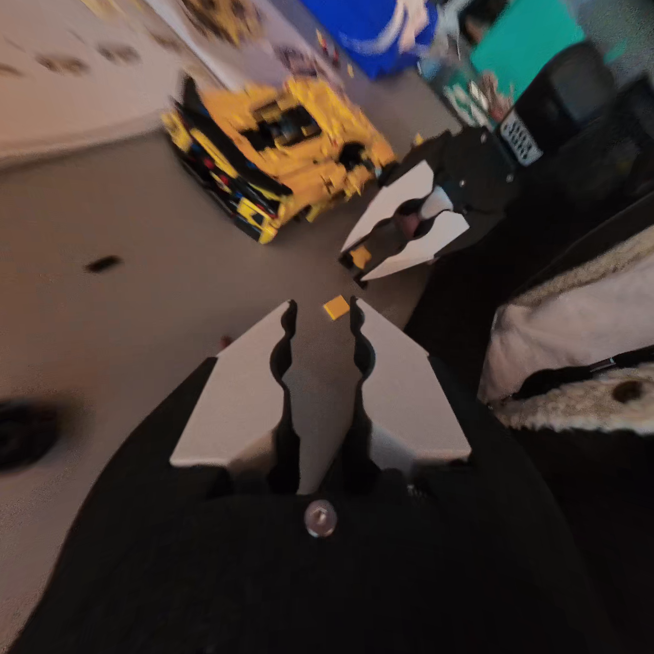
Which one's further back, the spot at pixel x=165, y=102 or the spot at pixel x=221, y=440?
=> the spot at pixel x=165, y=102
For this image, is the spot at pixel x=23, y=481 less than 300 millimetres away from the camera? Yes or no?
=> yes
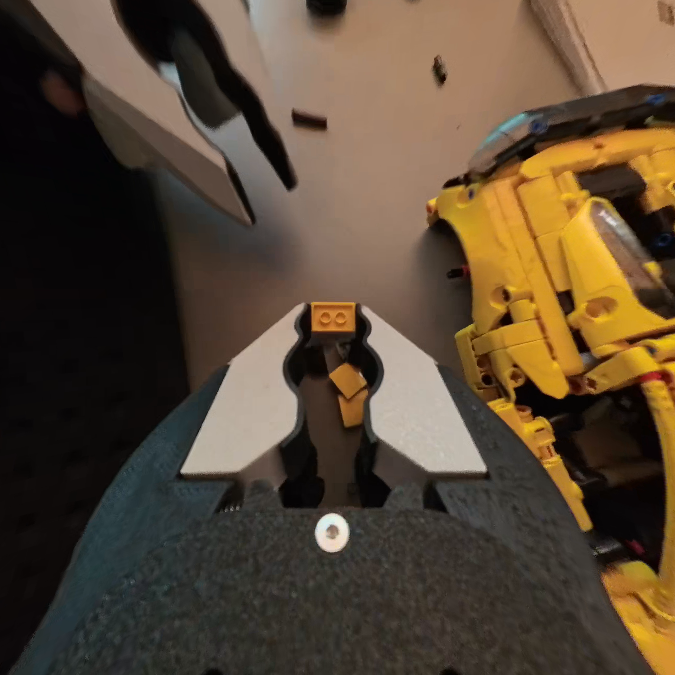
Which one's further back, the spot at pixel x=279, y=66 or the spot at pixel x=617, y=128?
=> the spot at pixel x=279, y=66
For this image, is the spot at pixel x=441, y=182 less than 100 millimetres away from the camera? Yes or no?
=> no
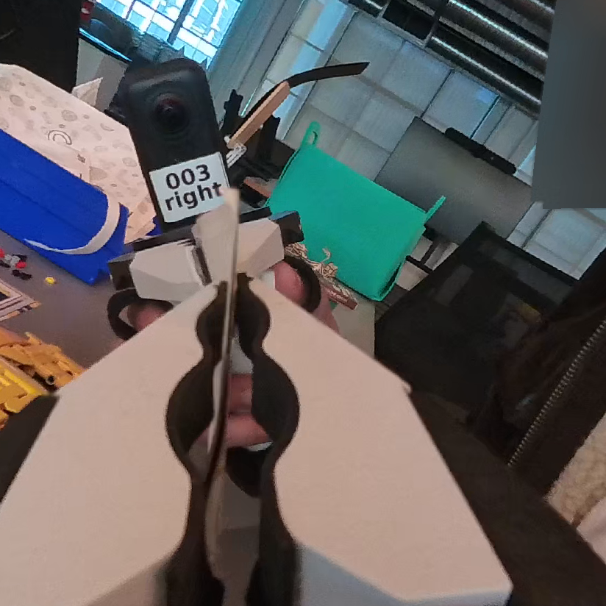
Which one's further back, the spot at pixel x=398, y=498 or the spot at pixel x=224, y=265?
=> the spot at pixel x=224, y=265
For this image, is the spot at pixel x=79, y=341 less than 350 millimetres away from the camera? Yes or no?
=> no
